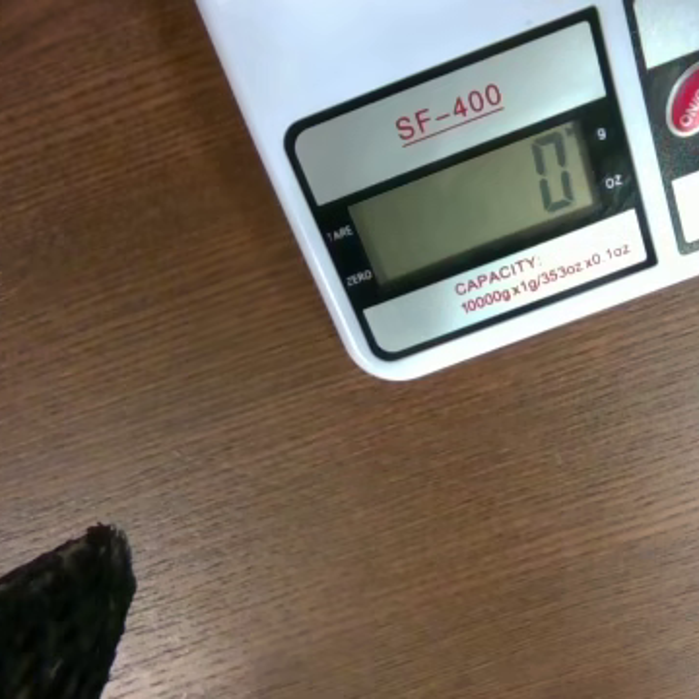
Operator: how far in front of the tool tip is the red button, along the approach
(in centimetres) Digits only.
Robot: 7.3
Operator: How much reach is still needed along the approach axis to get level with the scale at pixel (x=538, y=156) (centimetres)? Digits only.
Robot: 7.0
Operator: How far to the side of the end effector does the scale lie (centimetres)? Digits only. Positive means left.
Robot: -2.2
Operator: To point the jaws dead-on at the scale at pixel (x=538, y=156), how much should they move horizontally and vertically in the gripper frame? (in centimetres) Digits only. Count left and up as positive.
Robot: -2.2, 5.0
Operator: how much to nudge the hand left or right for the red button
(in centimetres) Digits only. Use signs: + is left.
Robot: -5.6
